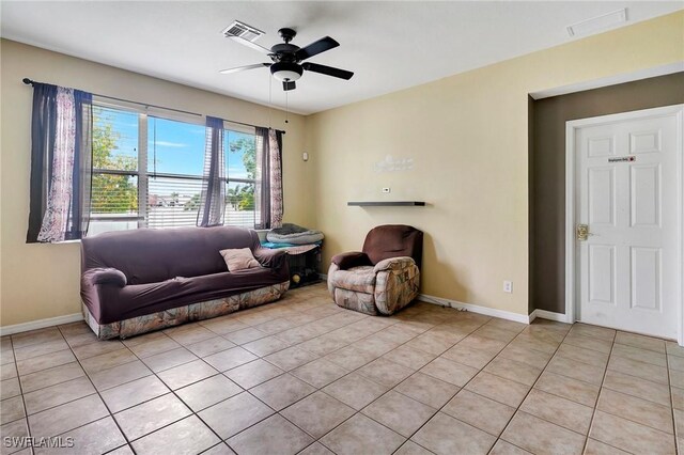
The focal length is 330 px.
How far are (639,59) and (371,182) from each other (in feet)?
10.2

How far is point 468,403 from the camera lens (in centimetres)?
209

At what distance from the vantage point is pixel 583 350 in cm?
283

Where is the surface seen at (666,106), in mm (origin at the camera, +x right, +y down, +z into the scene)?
(2913, -1089, 2928)

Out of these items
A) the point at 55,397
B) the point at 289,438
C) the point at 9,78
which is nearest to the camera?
the point at 289,438

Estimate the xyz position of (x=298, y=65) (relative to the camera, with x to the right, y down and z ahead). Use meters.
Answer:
(-0.39, -1.44, 2.91)

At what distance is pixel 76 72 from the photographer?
353 cm

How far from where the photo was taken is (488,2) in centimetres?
256

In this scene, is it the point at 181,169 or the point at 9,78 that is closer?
the point at 9,78

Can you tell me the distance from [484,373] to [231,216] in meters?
3.90

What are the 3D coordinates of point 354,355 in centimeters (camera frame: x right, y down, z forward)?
(10, 109, 278)

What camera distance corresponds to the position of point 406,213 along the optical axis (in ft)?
14.8

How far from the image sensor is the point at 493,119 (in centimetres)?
369

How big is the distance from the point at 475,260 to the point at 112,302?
12.5ft

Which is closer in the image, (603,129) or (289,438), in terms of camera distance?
(289,438)

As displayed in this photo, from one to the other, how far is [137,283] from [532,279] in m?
4.39

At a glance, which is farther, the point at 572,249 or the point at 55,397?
the point at 572,249

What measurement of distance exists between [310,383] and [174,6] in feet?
10.2

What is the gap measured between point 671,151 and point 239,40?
3913mm

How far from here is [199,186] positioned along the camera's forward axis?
14.9 feet

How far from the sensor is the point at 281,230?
17.4 feet

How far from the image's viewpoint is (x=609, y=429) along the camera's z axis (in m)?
1.84

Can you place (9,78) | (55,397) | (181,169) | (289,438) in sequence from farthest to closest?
(181,169) > (9,78) > (55,397) > (289,438)
